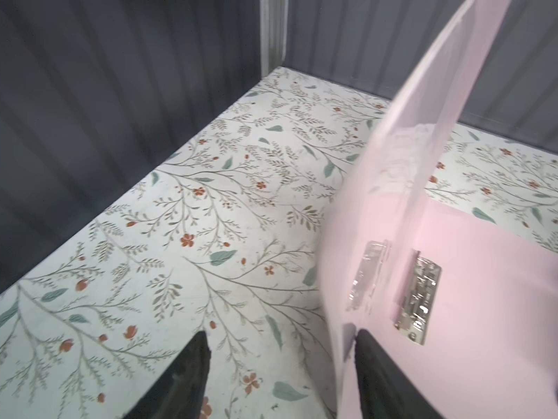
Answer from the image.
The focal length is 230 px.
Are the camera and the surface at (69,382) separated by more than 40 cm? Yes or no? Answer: No
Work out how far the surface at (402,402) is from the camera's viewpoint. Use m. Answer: It's roughly 0.061 m from the lens.
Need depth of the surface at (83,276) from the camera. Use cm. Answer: Roughly 26.4 cm from the viewpoint.
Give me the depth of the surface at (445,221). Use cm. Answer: About 32.5 cm.
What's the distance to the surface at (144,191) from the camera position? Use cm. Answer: Somewhere near 33.6 cm.
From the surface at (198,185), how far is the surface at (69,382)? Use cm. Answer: Looks like 23.4 cm.
